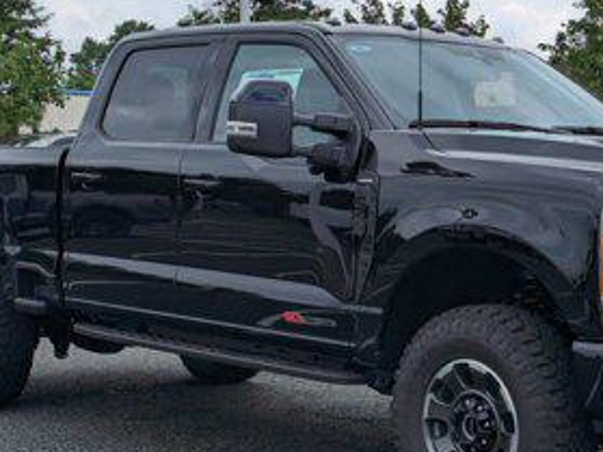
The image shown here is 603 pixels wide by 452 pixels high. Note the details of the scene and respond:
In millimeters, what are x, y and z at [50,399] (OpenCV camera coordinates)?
(-1446, 1001, 8103)

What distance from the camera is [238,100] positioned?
17.8ft

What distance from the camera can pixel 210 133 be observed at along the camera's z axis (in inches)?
247

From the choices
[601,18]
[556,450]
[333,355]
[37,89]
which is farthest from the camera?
[37,89]

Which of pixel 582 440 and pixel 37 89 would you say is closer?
pixel 582 440

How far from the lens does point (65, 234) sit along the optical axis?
6919 mm

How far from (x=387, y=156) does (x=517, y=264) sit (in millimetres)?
724

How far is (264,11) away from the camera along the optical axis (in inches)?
1433

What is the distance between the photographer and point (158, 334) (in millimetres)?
6402

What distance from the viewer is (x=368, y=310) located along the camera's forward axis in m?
5.33

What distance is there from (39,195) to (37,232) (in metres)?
0.19

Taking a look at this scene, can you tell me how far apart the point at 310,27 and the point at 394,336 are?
145 cm

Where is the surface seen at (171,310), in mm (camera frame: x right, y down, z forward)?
(-581, 379, 6249)

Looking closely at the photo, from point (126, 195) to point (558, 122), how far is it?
6.77 ft

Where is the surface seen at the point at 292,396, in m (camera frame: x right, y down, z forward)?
(-0.05, 1.00, 8.06)

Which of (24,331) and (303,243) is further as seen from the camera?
(24,331)

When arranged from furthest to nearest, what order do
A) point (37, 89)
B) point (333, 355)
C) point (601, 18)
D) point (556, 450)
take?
point (37, 89)
point (601, 18)
point (333, 355)
point (556, 450)

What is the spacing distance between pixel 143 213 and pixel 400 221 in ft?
5.39

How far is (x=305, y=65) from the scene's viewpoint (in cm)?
593

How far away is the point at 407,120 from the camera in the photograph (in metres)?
5.52

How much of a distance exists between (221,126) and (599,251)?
2.26m

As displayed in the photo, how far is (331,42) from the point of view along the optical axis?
19.2 feet

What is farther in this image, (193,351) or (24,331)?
(24,331)
